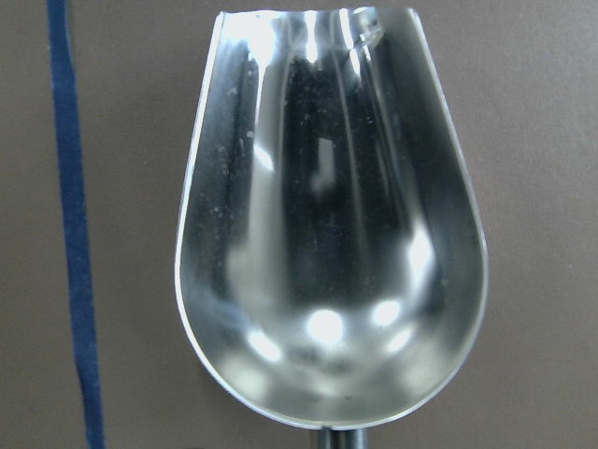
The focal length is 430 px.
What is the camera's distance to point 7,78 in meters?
0.174

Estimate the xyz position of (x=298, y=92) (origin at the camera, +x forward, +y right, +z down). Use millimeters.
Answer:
(167, -1, -51)

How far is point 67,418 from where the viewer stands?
0.593ft

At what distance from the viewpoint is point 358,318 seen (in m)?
0.162

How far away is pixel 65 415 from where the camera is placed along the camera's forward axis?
0.593ft

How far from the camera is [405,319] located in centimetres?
16.1

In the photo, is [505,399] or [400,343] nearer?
[400,343]

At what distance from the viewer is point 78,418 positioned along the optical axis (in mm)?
181

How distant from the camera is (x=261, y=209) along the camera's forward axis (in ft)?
0.541

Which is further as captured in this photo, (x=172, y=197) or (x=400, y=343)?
(x=172, y=197)

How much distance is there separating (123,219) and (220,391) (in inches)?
3.23

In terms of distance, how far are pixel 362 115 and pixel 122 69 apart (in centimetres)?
9.8

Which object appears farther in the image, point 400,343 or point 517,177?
point 517,177

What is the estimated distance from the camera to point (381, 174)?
0.544 ft

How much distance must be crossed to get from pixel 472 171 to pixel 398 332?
0.073m

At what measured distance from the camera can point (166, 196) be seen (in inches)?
6.99

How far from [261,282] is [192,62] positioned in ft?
0.306

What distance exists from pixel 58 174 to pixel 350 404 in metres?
0.144

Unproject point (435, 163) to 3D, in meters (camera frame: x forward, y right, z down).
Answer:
(0.166, 0.052, -0.023)

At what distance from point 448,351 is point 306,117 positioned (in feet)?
0.330

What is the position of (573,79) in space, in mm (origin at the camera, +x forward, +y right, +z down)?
(178, 113, -59)
